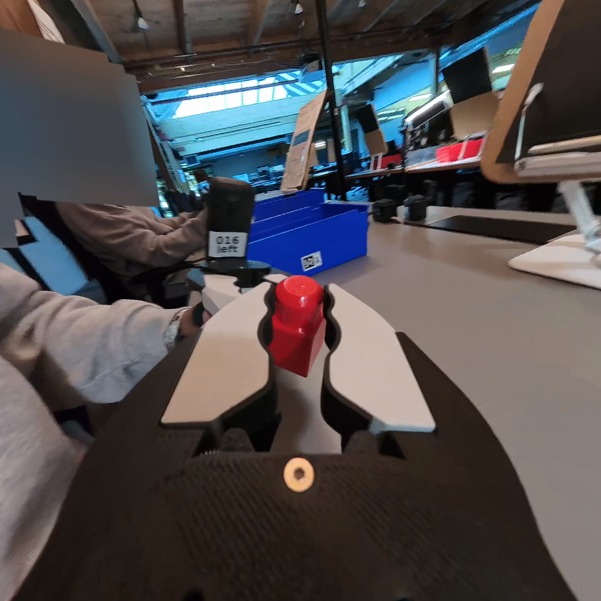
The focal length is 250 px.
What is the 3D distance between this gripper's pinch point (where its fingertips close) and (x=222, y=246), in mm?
159

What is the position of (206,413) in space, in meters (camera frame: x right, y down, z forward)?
(-0.024, 0.029, 0.065)

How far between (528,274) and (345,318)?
15.06 inches

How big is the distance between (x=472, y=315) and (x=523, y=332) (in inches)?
1.95

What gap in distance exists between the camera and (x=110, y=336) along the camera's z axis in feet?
0.948

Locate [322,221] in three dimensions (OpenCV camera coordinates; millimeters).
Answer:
(40, -144, 462)

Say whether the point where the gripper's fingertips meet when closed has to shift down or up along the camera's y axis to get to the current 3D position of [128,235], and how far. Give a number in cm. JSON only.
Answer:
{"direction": "up", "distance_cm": 22.3}

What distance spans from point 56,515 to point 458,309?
1.477ft

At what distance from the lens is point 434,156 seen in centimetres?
237.1

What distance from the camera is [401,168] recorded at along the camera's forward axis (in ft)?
7.431

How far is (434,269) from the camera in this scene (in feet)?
1.386

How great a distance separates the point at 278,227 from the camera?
0.648 metres

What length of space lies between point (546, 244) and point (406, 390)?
50.3 centimetres

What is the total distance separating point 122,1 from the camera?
134.13 inches

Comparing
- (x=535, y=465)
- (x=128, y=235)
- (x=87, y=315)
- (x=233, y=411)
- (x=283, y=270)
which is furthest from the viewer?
(x=128, y=235)

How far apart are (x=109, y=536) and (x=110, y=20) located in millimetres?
6133

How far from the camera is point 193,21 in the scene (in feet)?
13.389

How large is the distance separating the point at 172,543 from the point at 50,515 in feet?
0.951

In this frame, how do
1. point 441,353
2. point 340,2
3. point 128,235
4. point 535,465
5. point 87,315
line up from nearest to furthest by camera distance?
point 535,465
point 441,353
point 87,315
point 128,235
point 340,2

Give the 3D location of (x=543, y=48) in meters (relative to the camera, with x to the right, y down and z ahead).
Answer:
(0.288, -0.299, 0.299)

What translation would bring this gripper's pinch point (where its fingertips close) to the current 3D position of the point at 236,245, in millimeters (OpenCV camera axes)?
(-70, -54, 132)

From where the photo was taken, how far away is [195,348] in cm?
8.6

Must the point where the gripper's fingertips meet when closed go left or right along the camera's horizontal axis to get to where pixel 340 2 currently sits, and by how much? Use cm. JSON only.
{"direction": "right", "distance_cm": 64.1}

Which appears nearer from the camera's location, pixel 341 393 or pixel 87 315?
pixel 341 393

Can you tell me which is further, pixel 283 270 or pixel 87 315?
pixel 283 270

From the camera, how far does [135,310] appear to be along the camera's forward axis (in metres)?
0.299

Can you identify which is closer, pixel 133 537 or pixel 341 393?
pixel 133 537
